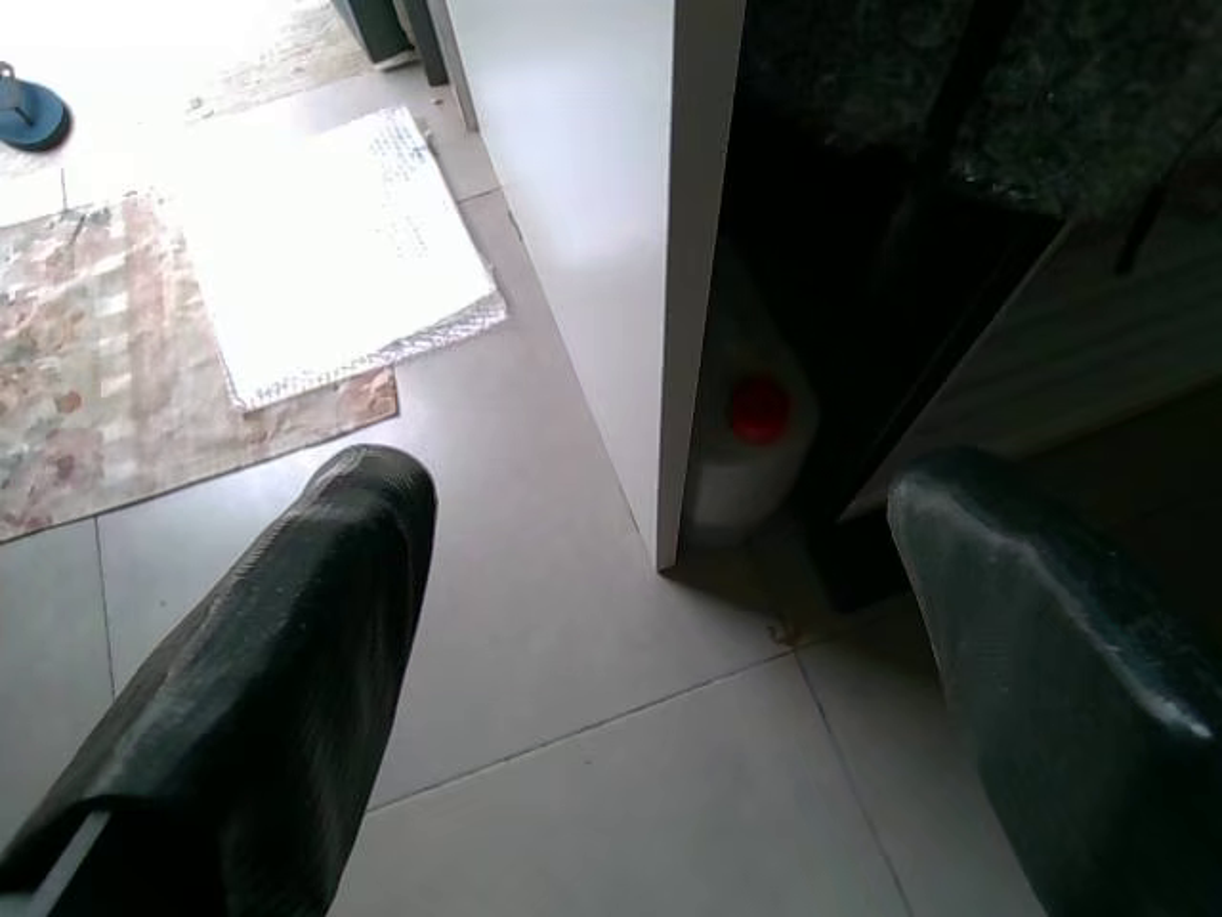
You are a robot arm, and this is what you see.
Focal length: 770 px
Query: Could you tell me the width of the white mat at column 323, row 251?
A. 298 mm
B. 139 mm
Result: A
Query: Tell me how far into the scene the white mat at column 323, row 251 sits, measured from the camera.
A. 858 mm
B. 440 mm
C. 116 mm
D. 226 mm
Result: A
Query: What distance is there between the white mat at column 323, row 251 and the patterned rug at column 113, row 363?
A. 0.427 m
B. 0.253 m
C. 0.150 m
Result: B
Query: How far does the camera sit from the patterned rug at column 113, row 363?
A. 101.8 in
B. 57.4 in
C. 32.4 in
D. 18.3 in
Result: C
